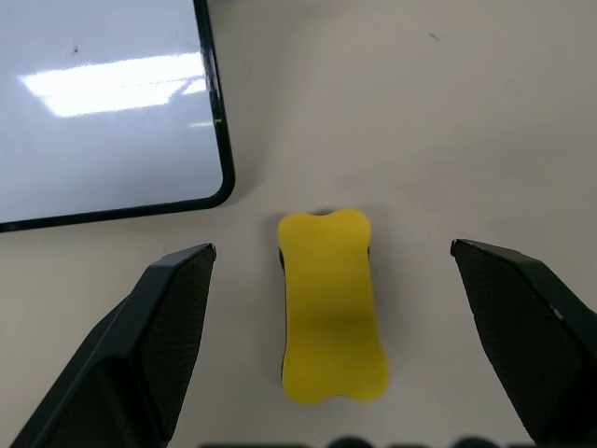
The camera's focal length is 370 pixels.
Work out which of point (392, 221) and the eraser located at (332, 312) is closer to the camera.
eraser located at (332, 312)
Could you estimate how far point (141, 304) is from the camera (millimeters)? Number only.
66
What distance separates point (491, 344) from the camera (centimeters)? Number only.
8.4
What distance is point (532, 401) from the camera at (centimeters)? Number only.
7.0
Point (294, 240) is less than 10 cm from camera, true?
No
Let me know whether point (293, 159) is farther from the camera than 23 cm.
No
